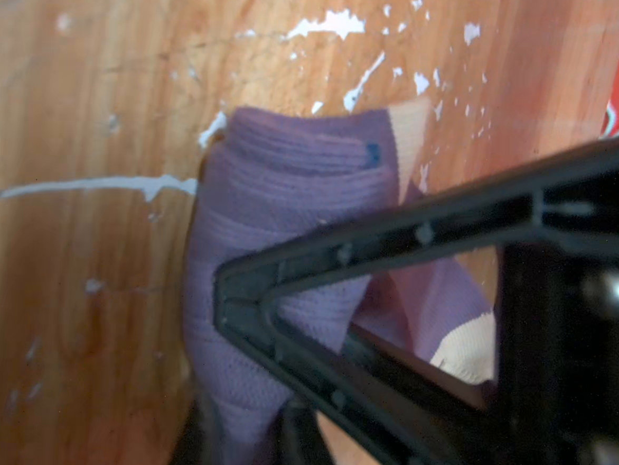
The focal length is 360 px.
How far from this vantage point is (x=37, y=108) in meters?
0.057

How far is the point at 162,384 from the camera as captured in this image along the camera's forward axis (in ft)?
0.313

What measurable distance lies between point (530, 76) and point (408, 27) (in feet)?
0.575

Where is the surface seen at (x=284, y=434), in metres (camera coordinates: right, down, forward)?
(-0.006, 0.038, 0.078)

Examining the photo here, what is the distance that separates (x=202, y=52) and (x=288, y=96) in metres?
0.031

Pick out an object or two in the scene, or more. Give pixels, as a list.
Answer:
- purple sock (292, 181)

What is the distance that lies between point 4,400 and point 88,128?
0.054 meters

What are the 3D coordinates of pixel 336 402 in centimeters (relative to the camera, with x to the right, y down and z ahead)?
(0.4, 3.1, 7.5)

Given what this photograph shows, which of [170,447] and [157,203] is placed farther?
[170,447]

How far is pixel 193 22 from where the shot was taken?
0.075m

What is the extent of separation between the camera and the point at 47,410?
73 millimetres

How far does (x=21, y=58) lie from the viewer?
53 mm

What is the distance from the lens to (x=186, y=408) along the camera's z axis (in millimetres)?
104

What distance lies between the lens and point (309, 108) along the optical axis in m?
0.112

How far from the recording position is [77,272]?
0.231 feet

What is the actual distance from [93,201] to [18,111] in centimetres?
2.1

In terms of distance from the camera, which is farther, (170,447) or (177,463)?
(170,447)

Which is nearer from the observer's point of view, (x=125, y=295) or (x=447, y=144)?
(x=125, y=295)
